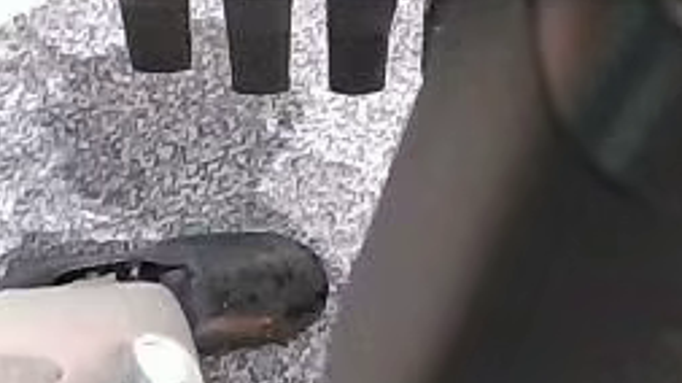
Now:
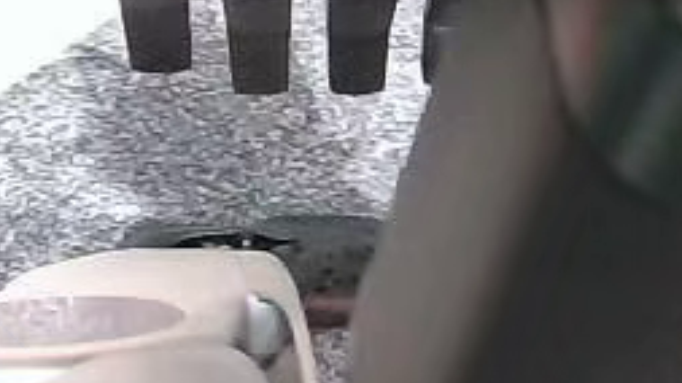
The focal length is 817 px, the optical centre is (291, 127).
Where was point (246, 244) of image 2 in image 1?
[134, 274]
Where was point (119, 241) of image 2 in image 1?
[2, 275]
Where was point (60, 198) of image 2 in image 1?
out of view
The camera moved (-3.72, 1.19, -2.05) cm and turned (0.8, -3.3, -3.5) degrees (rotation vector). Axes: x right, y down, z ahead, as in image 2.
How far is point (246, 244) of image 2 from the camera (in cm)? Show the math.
Same point in image 1: (134, 274)
Lens distortion: small
Without the rotation = (134, 274) rotated by (-0.8, 3.3, 3.5) degrees = (173, 276)
Disparity in x = 173 - 246 = -73 px
Pixels from centre = 173 - 291 = -118 px
Depth = (focal length * move right - pixels from centre * move ahead) / disparity = (817 * (-3.72) - (-118) * (-2.05)) / (-73) = (-3039.24 - 241.9) / (-73) = -3281.14 / (-73) = 44.9 cm
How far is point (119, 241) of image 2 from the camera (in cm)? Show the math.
Same point in image 1: (2, 275)
Lens distortion: small
Without the rotation = (2, 275) rotated by (-0.8, 3.3, 3.5) degrees = (45, 268)
Disparity in x = 45 - 119 = -74 px
Pixels from centre = 45 - 291 = -246 px
Depth = (focal length * move right - pixels from centre * move ahead) / disparity = (817 * (-3.72) - (-246) * (-2.05)) / (-74) = (-3039.24 - 504.3) / (-74) = -3543.54 / (-74) = 47.9 cm
